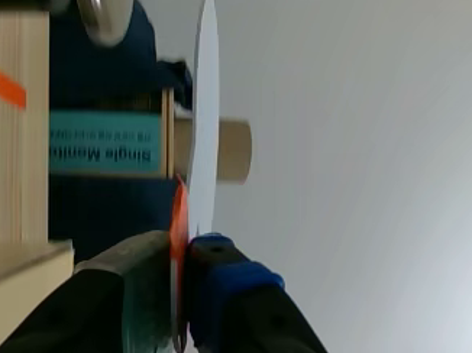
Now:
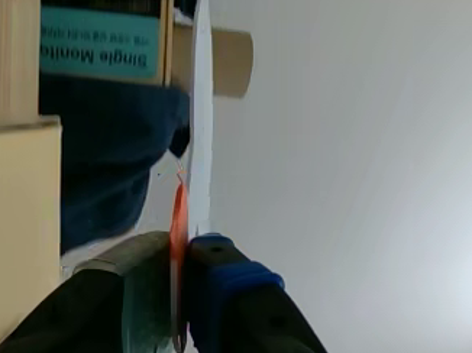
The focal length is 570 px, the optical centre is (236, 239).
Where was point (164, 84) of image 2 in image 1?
[167, 176]
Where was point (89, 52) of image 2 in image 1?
[95, 151]
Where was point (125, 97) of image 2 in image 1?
[130, 191]
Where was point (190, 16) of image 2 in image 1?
[189, 109]
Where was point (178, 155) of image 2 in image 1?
hidden
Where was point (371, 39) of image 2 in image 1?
[364, 113]
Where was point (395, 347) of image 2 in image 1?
out of view
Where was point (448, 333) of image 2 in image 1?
out of view
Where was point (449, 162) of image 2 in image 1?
[451, 224]
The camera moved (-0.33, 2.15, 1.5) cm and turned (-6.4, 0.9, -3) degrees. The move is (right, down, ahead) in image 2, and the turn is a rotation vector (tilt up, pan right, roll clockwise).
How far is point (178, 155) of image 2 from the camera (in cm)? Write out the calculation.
Match in image 1: hidden, so can't triangulate
Depth ≈ 77.3 cm
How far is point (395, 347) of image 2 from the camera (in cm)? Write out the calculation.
Match in image 1: out of view, so can't triangulate
Depth ≈ 220.1 cm
